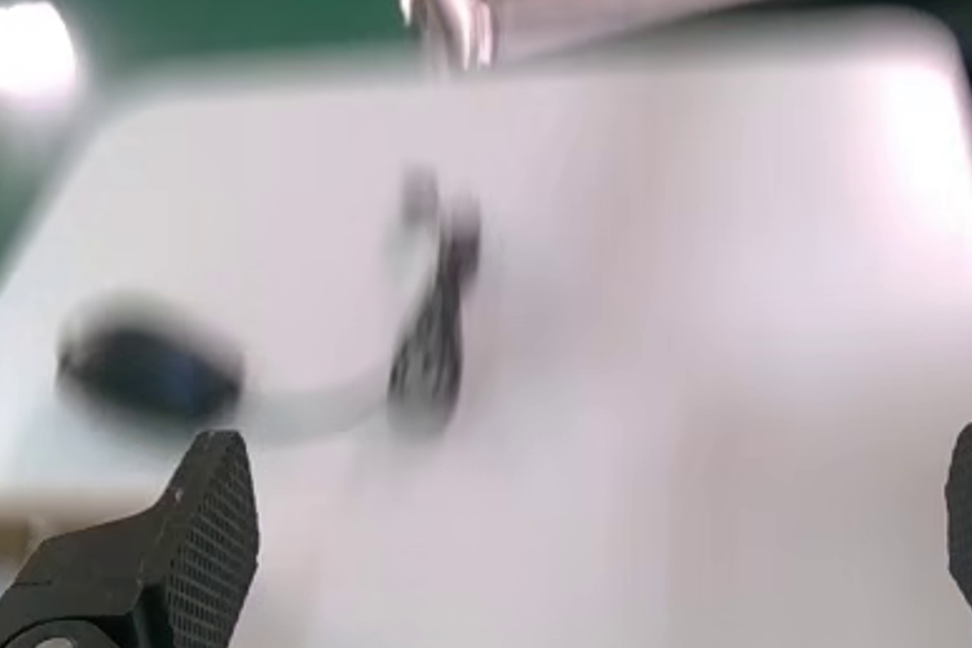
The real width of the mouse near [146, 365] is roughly 5.2cm.
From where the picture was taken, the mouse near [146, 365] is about 55.7cm away.
